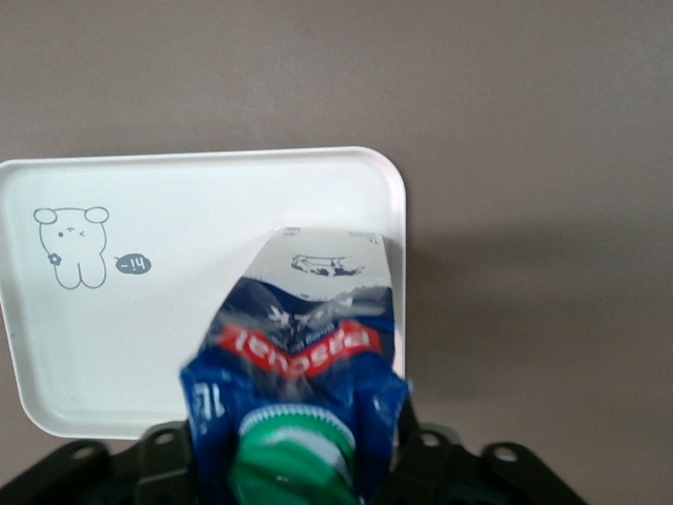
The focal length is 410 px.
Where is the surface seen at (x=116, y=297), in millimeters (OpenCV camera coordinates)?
(-175, 34, 317)

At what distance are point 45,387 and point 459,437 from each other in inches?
13.42

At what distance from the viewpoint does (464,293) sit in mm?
291

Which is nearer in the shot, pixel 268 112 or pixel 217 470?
pixel 217 470

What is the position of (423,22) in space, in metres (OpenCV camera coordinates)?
(0.055, -0.150, 0.262)

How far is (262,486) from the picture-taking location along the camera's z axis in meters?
0.09

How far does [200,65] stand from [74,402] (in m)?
0.29

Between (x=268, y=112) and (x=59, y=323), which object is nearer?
(x=268, y=112)

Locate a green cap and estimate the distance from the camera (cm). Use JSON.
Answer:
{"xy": [289, 451], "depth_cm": 9.4}

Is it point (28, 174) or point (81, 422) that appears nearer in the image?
point (28, 174)

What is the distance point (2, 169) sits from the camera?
0.980ft

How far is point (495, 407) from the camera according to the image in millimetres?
305

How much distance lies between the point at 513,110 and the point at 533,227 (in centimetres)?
7.9

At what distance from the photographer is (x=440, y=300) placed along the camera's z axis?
0.964 feet

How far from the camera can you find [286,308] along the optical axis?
0.14 metres

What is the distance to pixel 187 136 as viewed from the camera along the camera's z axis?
29.0cm

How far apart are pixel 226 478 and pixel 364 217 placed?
0.20 m

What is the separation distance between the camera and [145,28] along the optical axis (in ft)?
0.92
